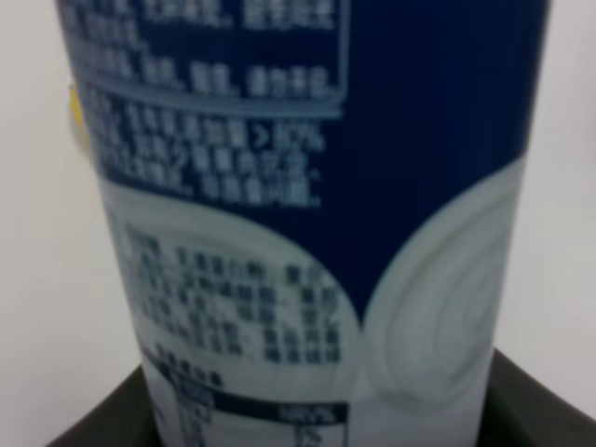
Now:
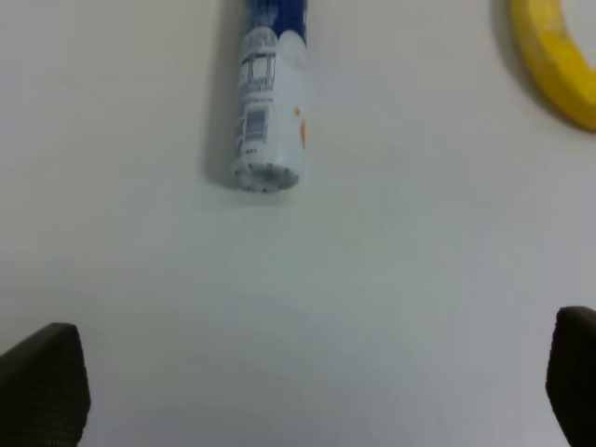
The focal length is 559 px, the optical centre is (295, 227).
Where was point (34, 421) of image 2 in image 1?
on the gripper
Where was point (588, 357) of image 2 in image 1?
on the gripper
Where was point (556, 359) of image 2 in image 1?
on the gripper
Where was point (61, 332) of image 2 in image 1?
on the gripper
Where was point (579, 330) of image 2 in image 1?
on the gripper
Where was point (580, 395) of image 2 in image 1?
on the gripper
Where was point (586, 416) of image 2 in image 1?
on the gripper
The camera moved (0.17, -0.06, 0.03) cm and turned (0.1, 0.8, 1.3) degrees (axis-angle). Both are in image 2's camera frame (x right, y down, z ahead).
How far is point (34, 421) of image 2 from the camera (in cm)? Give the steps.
Same point in image 1: it moves with the camera, so can't triangulate
Estimated depth ≈ 9.8 cm
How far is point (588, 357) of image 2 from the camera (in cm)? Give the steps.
Same point in image 1: it moves with the camera, so can't triangulate
Estimated depth ≈ 10.6 cm
